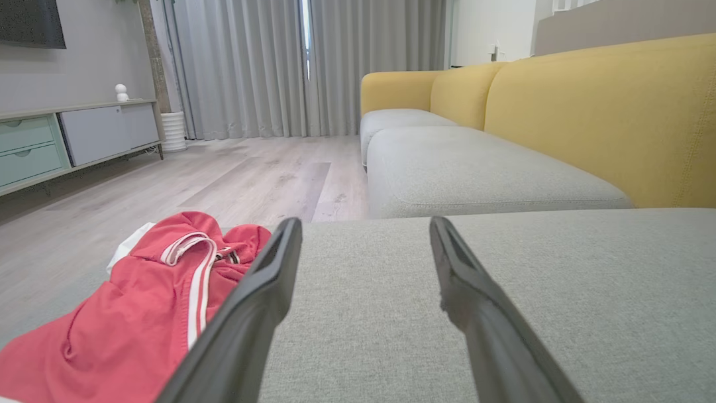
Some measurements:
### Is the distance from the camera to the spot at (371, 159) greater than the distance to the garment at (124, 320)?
yes

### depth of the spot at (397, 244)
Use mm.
407 mm

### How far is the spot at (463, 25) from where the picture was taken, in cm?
286.6 cm

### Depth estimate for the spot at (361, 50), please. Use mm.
3517 mm

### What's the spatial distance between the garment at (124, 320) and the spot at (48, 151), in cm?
213.7 cm

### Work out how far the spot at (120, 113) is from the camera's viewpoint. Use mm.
2253 mm

